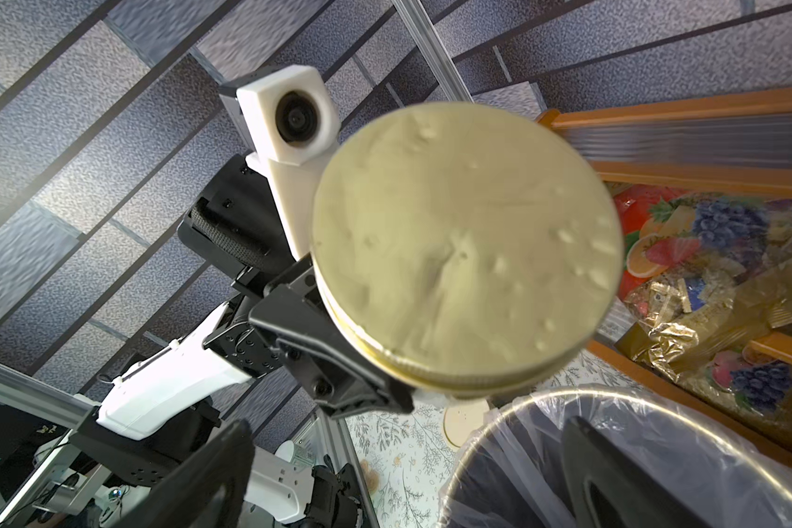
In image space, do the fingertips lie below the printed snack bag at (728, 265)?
Yes.
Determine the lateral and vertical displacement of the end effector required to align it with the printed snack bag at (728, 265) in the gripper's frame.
0.297 m right and 0.047 m down.
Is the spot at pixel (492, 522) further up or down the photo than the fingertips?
Down.
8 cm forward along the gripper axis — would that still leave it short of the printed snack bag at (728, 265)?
Yes.
